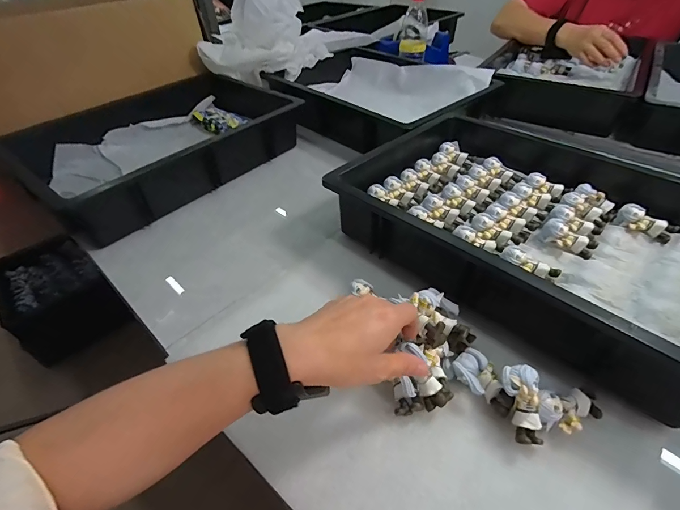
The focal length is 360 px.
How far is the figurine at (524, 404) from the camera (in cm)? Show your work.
Opposite edges: (519, 364), (524, 444)
True size ~ 6.7 cm
Apparent size = sqrt((524 - 519)**2 + (444 - 364)**2) = 80 px
Distance from the camera = focal length * true size / apparent size = 360 * 6.7 / 80 = 30.1 cm
